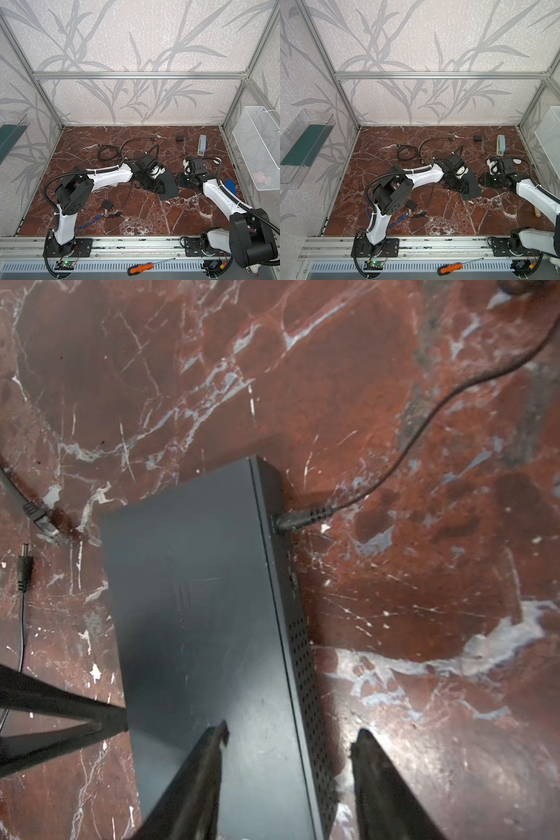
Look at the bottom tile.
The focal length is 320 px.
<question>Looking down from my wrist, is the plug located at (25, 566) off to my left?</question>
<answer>Yes.</answer>
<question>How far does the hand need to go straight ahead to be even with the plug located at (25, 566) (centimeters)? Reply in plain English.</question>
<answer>The approach depth from the fingertips to the plug located at (25, 566) is about 15.3 cm.</answer>
